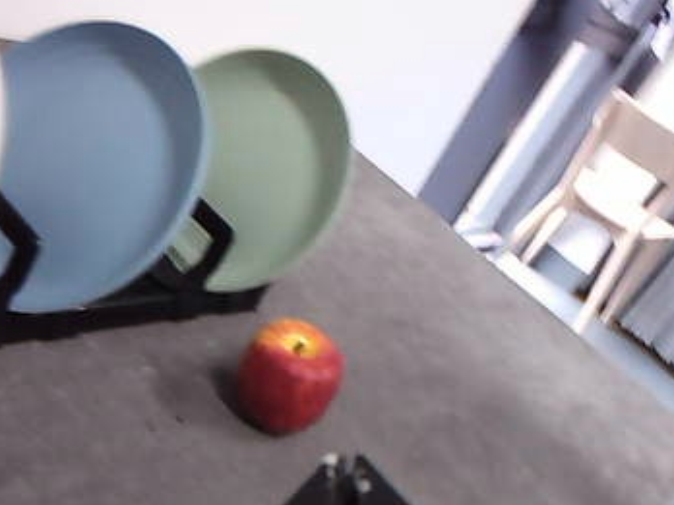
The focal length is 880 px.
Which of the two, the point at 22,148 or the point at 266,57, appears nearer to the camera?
the point at 22,148

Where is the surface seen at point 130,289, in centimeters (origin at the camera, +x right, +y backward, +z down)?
(-15.1, -64.3, 2.7)

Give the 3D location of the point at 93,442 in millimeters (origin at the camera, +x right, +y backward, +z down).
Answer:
(-141, -506, 110)

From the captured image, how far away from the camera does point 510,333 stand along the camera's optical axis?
947mm

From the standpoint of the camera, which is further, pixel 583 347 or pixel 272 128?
pixel 583 347

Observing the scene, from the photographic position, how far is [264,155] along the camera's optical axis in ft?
2.326

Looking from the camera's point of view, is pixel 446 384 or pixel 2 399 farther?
pixel 446 384

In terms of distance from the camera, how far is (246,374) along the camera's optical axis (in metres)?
0.582

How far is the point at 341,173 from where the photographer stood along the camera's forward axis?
2.203 ft

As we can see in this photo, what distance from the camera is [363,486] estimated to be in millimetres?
117

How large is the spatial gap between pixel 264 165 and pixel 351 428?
0.722 feet

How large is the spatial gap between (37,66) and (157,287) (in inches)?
6.83

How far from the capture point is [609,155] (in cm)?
329.9

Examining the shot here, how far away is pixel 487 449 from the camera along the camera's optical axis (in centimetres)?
71.9

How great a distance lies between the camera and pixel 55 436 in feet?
1.628

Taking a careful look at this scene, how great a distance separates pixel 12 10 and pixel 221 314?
464mm

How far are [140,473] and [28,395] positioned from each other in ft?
0.264

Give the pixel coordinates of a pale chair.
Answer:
(626, 192)
